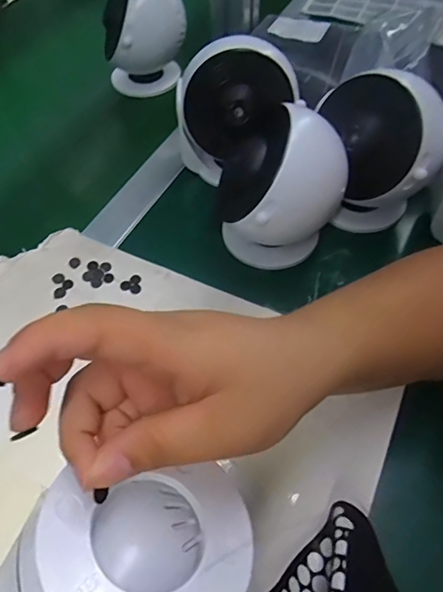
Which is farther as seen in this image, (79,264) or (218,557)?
(79,264)

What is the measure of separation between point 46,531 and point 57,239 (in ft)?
0.988

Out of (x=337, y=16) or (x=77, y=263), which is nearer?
(x=77, y=263)

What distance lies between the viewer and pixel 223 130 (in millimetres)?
432

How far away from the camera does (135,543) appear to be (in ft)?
0.698

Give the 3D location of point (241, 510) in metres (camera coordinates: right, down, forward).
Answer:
(0.009, 0.093, 0.218)

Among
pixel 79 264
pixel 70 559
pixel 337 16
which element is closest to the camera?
pixel 70 559

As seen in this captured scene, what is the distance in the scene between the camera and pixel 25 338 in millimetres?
154

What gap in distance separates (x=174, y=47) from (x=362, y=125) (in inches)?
11.24

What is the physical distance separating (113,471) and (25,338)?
65 millimetres

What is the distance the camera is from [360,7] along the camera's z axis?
2.357 ft

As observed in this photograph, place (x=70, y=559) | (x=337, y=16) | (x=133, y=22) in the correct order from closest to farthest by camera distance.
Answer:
(x=70, y=559) < (x=133, y=22) < (x=337, y=16)

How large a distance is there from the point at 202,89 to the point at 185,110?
0.079 ft

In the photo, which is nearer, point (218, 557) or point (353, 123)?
point (218, 557)

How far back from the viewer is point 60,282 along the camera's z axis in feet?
1.369

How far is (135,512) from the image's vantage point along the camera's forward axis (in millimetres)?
222

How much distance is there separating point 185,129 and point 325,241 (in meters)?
0.165

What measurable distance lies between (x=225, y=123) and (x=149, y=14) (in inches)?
7.51

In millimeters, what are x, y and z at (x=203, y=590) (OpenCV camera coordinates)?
(-7, 113, 192)

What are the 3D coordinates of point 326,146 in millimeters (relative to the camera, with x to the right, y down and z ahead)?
(78, -111, 360)

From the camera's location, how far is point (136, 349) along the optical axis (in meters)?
0.170

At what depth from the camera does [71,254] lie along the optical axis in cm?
43.2

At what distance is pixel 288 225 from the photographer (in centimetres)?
36.1
